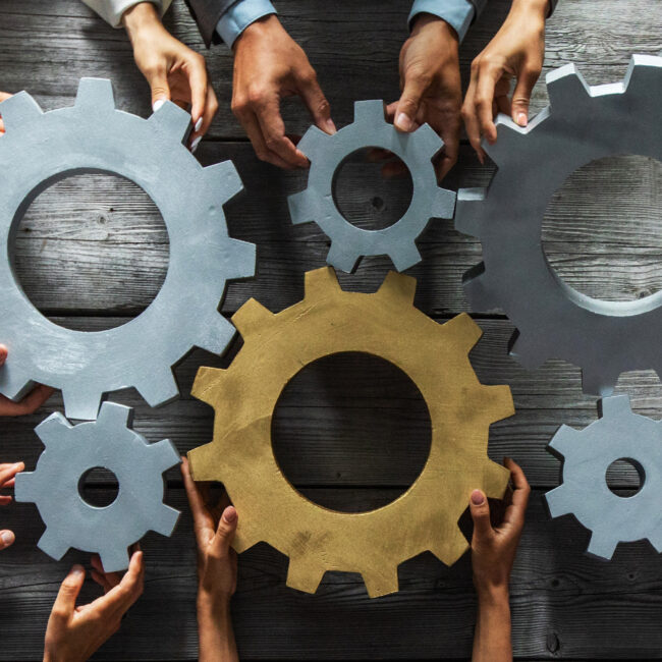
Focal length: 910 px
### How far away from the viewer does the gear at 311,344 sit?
120.2 centimeters

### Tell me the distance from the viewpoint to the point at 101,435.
116.7 centimeters

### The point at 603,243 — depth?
134.1 centimeters

